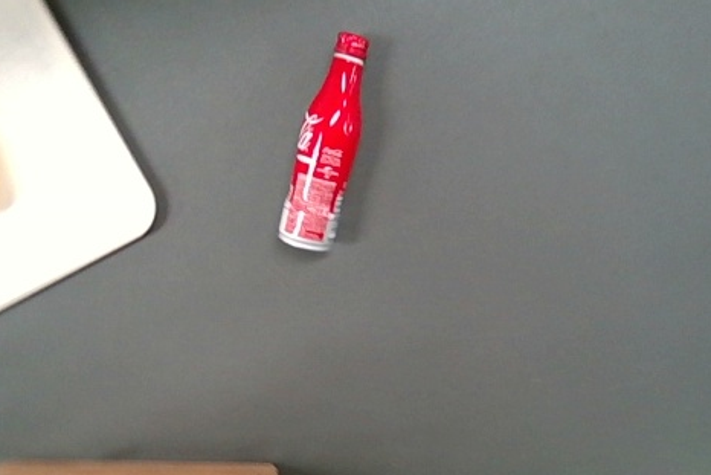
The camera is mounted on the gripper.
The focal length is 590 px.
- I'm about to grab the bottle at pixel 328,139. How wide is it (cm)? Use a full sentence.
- The bottle at pixel 328,139 measures 4.9 cm across.
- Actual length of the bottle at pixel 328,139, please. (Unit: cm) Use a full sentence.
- The estimate for the length of the bottle at pixel 328,139 is 18.6 cm.
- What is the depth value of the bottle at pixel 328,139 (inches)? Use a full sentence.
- The distance between the lens and the bottle at pixel 328,139 is 19.8 in.
